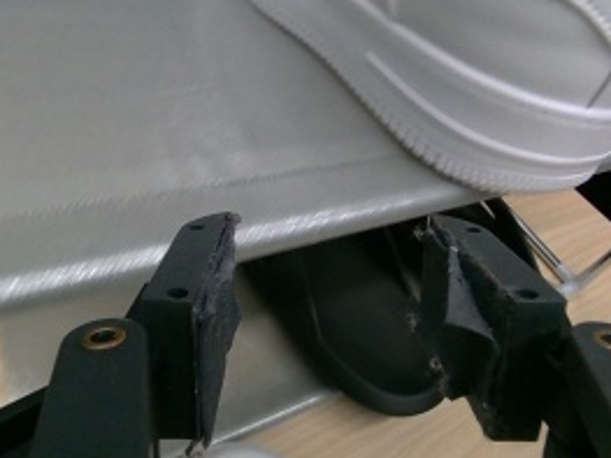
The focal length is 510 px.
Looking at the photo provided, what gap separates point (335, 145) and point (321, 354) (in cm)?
16.3

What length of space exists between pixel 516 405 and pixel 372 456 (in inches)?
10.12

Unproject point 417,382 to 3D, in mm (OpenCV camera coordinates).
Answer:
(68, 93, 309)

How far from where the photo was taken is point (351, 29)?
208 millimetres

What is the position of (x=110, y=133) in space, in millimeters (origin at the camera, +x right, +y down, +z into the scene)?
(-64, -31, 163)

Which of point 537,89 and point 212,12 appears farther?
point 212,12

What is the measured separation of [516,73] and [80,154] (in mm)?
146

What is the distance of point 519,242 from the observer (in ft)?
1.354

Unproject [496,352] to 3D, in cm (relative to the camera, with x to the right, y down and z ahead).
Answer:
(2.9, 1.9, 7.7)

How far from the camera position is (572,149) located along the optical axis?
19.0cm

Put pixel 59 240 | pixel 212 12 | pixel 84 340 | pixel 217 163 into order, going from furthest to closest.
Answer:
pixel 212 12
pixel 217 163
pixel 59 240
pixel 84 340

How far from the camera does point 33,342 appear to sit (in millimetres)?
292

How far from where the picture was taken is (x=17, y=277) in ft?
0.388

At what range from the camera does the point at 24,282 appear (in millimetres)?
119

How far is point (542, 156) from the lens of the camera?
18.9 centimetres

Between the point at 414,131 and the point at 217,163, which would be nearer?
the point at 217,163

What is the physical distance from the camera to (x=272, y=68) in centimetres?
21.4

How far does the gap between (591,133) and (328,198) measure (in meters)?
0.102

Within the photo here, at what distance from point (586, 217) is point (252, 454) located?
17.99 inches

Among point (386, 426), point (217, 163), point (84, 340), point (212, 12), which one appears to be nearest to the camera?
point (84, 340)

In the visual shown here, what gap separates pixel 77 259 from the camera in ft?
0.413

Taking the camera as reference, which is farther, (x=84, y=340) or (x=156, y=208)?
(x=156, y=208)
